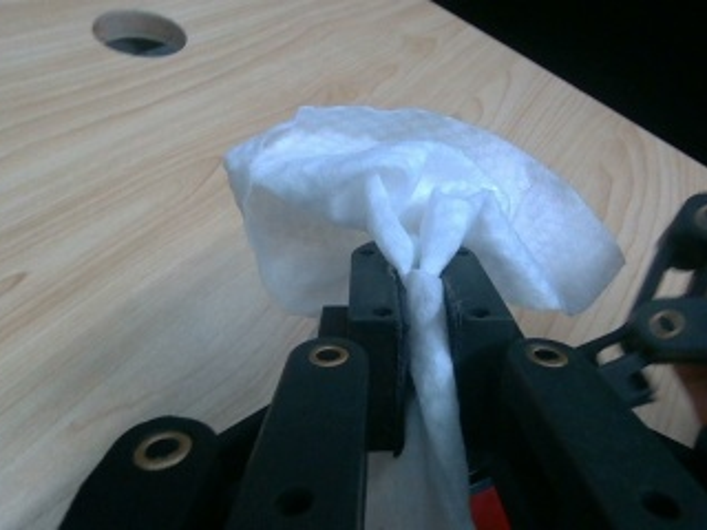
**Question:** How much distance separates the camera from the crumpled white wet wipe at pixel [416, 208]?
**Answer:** 9.8 cm, roughly.

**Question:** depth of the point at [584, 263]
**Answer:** Roughly 11.5 cm from the viewpoint.

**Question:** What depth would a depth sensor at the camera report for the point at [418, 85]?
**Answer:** Depth: 32.5 cm.

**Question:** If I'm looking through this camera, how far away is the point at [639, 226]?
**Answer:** Roughly 29.0 cm.

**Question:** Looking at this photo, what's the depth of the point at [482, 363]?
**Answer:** 7.6 cm from the camera.

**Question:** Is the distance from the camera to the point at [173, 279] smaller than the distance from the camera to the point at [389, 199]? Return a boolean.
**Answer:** false

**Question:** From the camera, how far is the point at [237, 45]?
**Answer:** I'd estimate 29.6 cm.

